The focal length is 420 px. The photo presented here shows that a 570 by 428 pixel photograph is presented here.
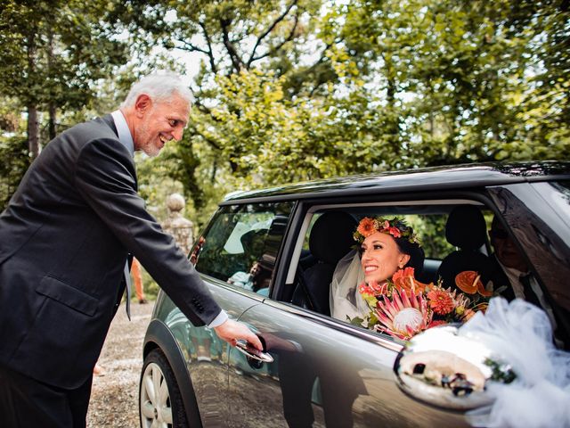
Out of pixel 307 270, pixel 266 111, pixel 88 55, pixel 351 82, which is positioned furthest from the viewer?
pixel 88 55

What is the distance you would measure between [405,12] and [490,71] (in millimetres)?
1348

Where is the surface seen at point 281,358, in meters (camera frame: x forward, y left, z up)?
(1.55, 0.01, -0.54)

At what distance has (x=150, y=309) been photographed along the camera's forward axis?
8.57 m

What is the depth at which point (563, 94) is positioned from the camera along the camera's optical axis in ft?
12.4

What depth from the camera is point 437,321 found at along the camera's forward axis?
5.83 feet

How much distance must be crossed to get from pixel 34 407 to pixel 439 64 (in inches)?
188

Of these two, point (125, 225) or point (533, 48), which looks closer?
point (125, 225)

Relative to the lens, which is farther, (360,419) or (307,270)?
(307,270)

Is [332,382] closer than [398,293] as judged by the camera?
Yes

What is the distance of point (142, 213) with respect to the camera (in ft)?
5.23

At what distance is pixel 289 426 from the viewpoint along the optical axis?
146 cm

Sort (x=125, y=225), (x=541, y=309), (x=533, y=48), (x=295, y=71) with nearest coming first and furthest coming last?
(x=541, y=309), (x=125, y=225), (x=533, y=48), (x=295, y=71)

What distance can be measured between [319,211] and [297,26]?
17.4 metres

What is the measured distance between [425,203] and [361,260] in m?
0.82

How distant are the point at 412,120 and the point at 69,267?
14.5 ft

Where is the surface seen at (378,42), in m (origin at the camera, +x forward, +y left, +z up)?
(5.32, -1.19, 2.19)

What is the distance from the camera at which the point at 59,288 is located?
5.11ft

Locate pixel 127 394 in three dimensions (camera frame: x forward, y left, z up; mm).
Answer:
(4004, 1515, -1738)

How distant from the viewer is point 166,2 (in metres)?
11.8

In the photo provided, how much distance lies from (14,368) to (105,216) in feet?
2.12

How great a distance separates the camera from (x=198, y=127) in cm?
891

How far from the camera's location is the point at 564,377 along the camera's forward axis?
932 mm
